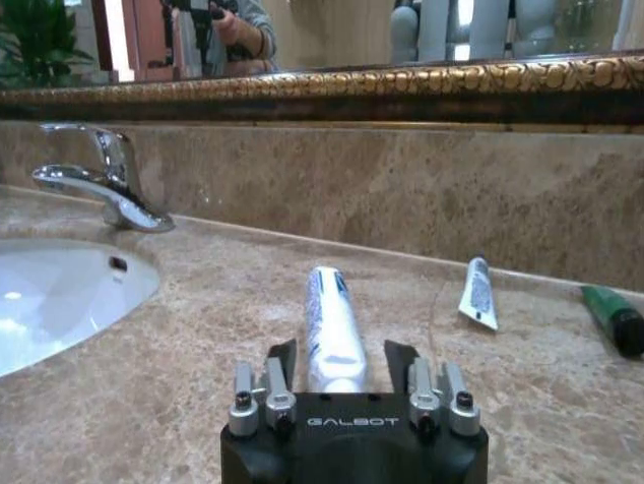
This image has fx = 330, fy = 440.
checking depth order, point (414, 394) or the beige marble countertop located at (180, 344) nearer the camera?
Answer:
Point (414, 394) is nearer the lens.
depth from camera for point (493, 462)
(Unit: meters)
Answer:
Around 0.179 m.
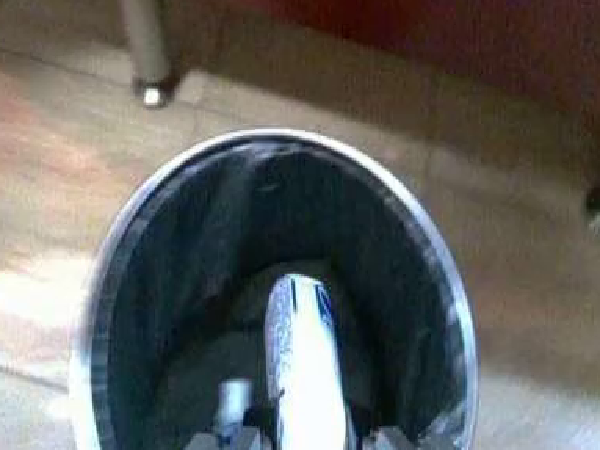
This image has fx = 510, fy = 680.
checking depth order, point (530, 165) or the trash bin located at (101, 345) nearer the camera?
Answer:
The trash bin located at (101, 345) is nearer the lens.
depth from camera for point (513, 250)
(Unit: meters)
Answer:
Around 0.660 m.
